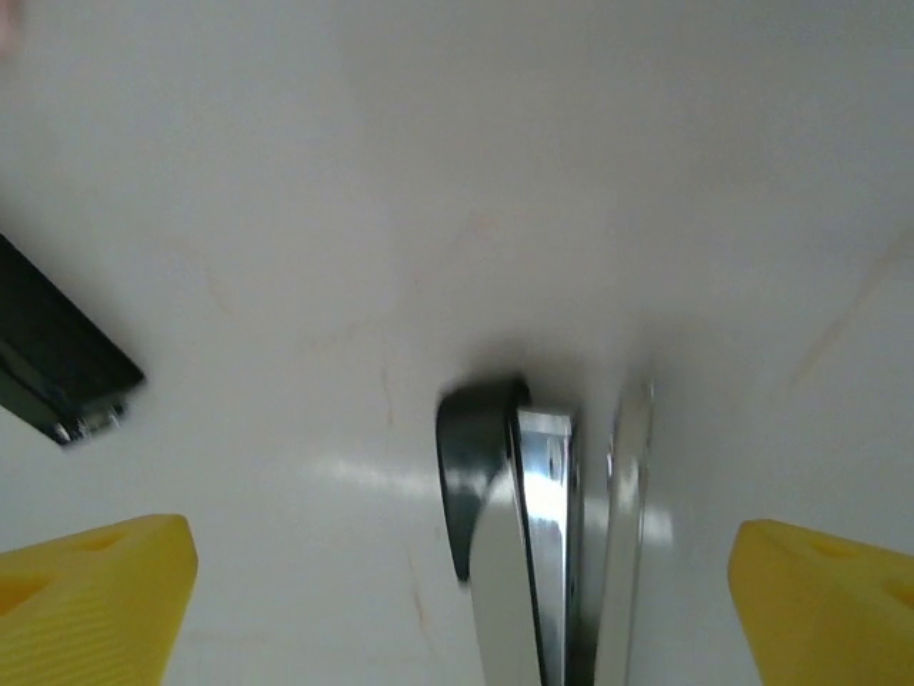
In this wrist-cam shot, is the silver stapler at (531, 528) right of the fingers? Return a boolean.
True
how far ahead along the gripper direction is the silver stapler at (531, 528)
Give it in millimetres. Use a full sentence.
Looking down the gripper's axis, the fingertips are behind the silver stapler at (531, 528) by 55 mm.
